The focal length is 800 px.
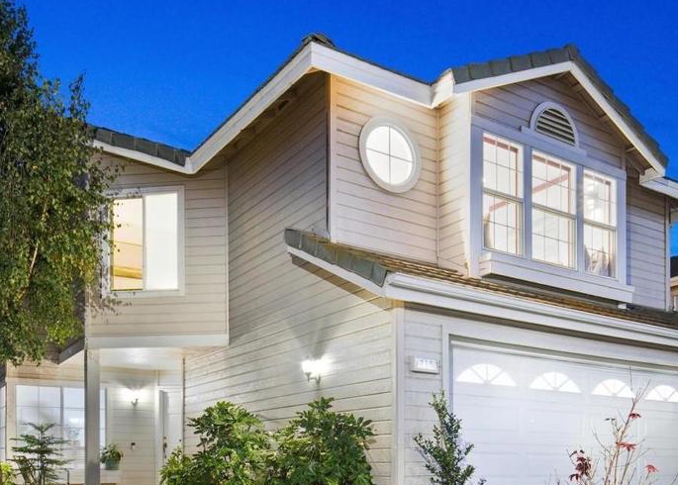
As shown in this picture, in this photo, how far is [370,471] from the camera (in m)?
8.42

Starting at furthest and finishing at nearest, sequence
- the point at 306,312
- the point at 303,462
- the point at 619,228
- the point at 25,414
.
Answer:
the point at 25,414 > the point at 619,228 > the point at 306,312 > the point at 303,462

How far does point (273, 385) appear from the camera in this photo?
10.9 meters

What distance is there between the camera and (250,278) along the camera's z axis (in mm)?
11704

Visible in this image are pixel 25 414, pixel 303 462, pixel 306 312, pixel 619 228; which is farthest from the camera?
pixel 25 414

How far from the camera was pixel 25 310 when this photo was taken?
1016 centimetres

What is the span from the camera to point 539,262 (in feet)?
35.5

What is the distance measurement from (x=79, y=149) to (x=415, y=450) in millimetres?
5906

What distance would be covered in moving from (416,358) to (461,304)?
840 mm

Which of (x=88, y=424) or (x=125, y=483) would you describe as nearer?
(x=88, y=424)

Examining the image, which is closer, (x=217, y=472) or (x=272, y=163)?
(x=217, y=472)

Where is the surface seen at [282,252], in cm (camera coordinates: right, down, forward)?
(-77, 14, 1086)

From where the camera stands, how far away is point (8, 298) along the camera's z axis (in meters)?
9.88

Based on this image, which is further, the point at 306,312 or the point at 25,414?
the point at 25,414

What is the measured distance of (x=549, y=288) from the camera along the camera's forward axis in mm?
10962

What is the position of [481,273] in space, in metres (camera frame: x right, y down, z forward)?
(1.80, 0.40, 10.12)

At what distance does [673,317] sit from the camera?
12.7 m

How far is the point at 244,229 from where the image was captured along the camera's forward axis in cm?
1205

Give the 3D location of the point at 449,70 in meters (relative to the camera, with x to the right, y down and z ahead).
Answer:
(1.41, -2.18, 10.36)

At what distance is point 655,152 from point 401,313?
641cm

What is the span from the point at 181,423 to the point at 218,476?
593cm

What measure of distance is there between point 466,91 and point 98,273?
613cm

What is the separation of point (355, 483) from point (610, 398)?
4.50 meters
